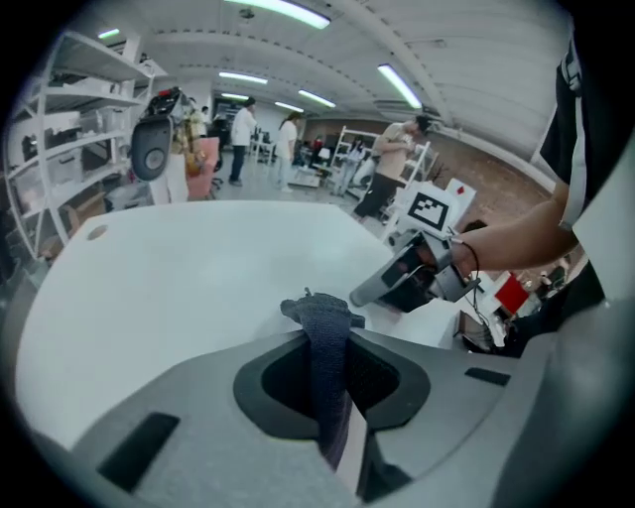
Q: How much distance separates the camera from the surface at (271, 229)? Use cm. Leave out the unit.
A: 33.3
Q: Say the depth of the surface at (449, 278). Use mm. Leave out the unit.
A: 166
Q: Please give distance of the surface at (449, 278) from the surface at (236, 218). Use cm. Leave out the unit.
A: 42.0
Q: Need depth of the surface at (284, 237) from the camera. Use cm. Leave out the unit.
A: 32.7
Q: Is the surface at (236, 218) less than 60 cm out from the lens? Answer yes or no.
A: Yes.
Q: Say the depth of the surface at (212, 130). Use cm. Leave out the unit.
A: 163.3
